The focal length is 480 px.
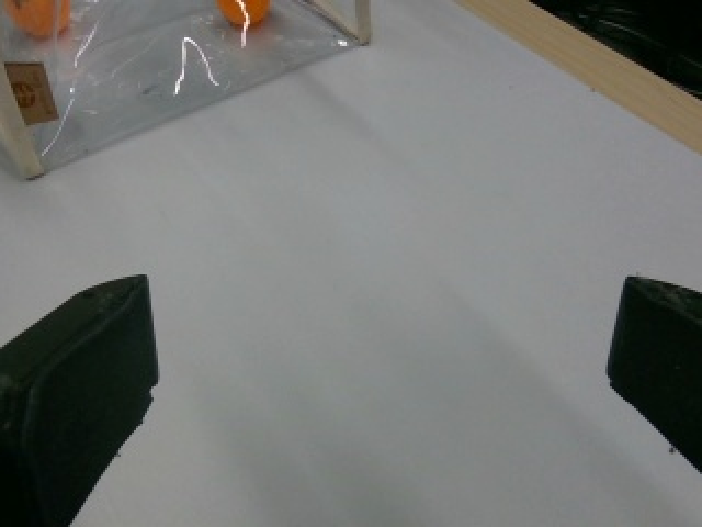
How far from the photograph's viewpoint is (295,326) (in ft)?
0.731

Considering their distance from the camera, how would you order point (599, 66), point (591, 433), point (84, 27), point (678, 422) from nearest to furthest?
point (678, 422)
point (591, 433)
point (84, 27)
point (599, 66)

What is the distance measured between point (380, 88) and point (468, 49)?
3.50 inches

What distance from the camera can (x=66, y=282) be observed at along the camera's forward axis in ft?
0.742

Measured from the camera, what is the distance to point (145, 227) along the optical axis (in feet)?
0.814

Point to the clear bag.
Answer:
[196, 60]

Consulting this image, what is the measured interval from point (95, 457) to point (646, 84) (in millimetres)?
459

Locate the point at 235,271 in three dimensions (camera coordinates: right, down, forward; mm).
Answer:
(-58, 4, 237)

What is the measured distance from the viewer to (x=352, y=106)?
316 mm

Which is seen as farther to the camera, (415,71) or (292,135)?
(415,71)

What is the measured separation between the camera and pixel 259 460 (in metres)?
0.188

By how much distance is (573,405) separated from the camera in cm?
21.1

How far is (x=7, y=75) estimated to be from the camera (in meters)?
0.235

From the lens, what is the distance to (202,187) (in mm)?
267

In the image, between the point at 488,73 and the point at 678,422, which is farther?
the point at 488,73

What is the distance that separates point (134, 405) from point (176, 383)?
13.5cm

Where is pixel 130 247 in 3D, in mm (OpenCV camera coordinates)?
(-112, -8, 240)

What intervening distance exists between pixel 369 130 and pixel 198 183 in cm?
11.2
